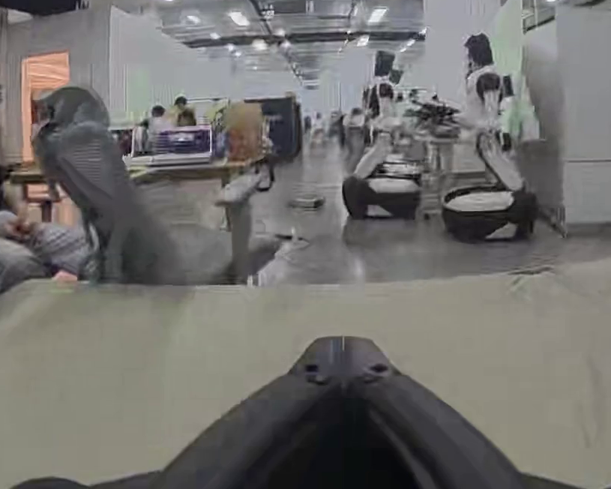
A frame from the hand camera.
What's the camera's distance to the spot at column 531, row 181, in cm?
Approximately 348.6 centimeters
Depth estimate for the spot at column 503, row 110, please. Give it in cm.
Approximately 288.7 centimeters
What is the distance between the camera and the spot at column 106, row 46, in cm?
Approximately 597.1 centimeters
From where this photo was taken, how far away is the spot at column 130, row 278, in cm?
Approximately 122.8 centimeters
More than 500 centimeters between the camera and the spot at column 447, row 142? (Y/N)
N
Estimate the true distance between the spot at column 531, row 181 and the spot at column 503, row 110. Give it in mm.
Approximately 929 millimeters
